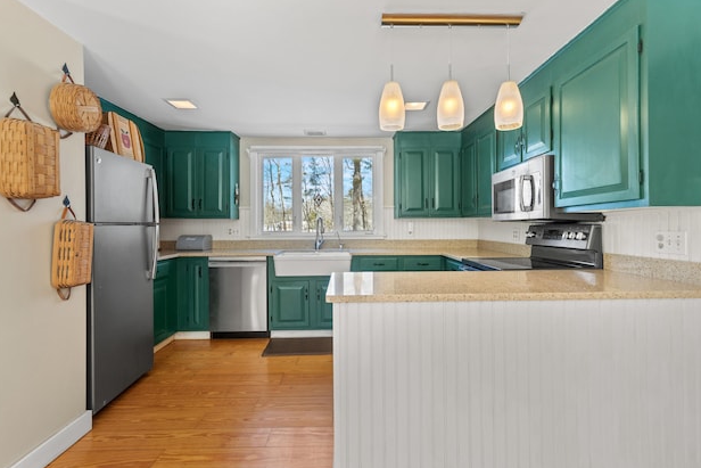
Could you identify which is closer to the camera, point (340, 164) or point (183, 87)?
point (183, 87)

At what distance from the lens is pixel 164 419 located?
7.66 feet

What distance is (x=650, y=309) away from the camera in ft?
4.97

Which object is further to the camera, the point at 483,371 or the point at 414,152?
the point at 414,152

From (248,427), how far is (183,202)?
2624 mm

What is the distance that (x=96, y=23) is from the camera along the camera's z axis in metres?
1.95

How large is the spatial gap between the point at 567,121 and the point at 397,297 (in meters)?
1.49

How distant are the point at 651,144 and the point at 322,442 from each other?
2.07m

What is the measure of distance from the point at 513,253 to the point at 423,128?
60.7 inches

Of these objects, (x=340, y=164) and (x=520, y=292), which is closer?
(x=520, y=292)

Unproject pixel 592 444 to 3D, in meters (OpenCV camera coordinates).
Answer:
(0.94, 0.82, 1.52)

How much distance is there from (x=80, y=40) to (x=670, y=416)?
130 inches

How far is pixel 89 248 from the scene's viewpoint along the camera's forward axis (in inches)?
80.7

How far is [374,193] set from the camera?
4.53 m

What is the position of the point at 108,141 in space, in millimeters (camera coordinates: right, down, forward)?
(-1621, -618, 2586)

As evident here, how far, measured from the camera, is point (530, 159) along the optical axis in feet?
8.31

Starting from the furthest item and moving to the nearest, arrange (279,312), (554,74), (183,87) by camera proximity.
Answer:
(279,312) > (183,87) > (554,74)

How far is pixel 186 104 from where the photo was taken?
10.5 ft

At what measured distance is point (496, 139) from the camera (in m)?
3.19

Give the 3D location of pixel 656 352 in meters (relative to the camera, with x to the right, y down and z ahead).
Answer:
(1.18, 0.46, 1.51)

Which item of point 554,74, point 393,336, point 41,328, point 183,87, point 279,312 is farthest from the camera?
point 279,312

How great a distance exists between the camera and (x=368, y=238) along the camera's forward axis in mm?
4474

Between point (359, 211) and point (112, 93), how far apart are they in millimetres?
2621
